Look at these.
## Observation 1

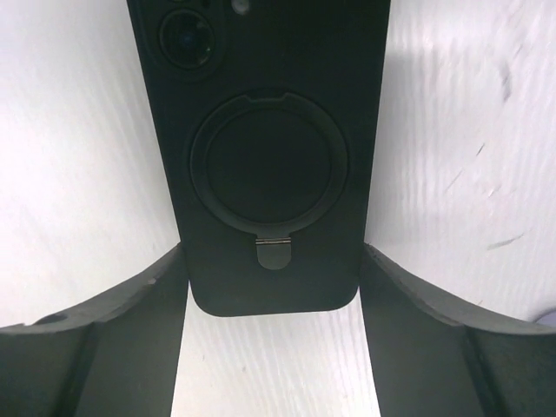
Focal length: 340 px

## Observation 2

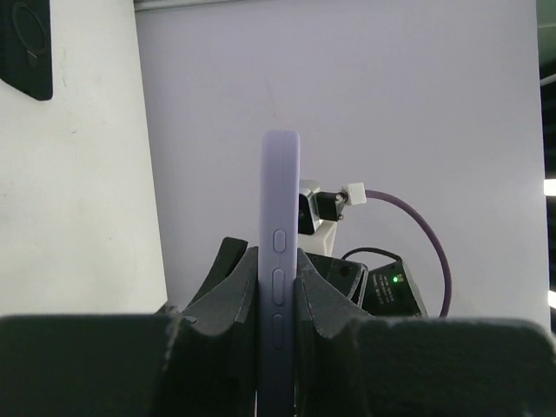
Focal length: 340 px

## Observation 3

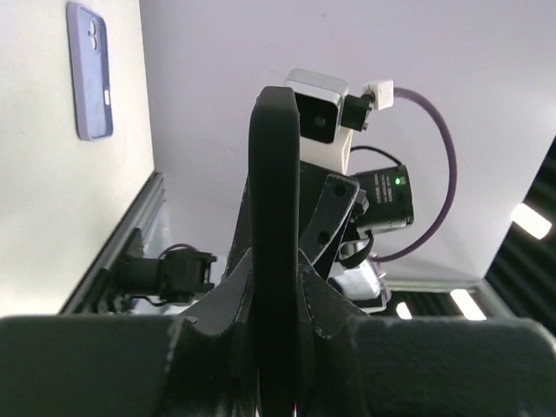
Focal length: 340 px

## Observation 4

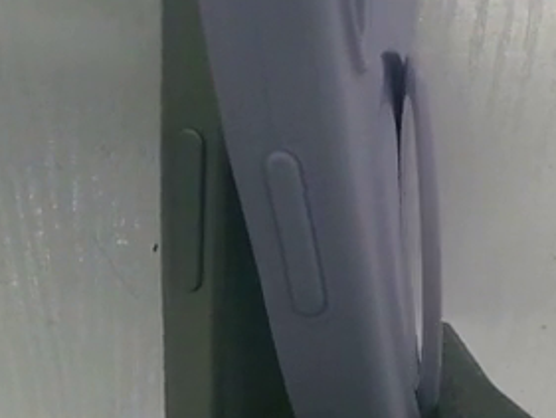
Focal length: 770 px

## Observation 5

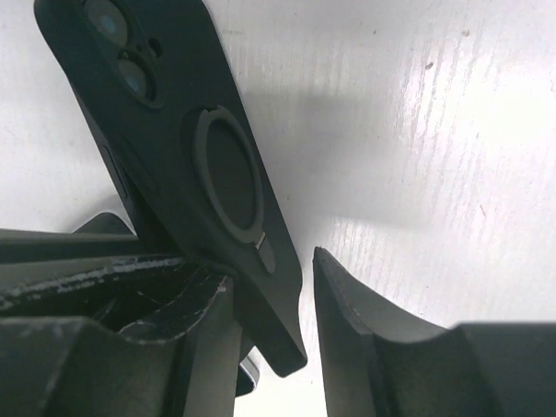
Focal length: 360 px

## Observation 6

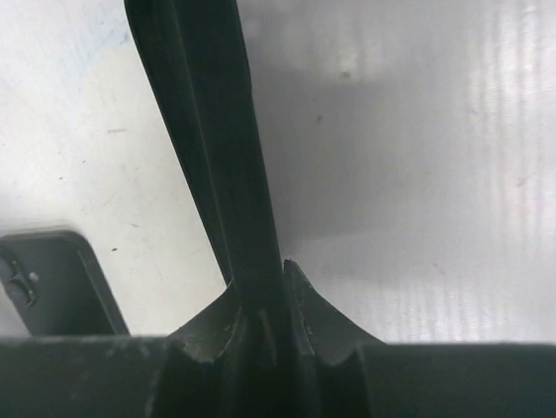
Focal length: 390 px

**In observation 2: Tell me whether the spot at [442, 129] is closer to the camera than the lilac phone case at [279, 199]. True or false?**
False.

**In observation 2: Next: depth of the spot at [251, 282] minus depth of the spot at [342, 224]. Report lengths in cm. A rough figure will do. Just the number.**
-72

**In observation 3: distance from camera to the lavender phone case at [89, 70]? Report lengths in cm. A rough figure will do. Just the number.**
41

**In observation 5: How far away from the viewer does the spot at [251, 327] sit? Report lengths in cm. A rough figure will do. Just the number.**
14

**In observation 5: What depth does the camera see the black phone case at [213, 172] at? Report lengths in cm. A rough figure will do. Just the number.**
13

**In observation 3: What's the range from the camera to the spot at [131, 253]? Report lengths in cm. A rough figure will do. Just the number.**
58

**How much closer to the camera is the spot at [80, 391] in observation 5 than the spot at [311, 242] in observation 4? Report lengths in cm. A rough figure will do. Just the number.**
4

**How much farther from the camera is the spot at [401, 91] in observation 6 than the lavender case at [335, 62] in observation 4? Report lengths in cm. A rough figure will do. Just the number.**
5

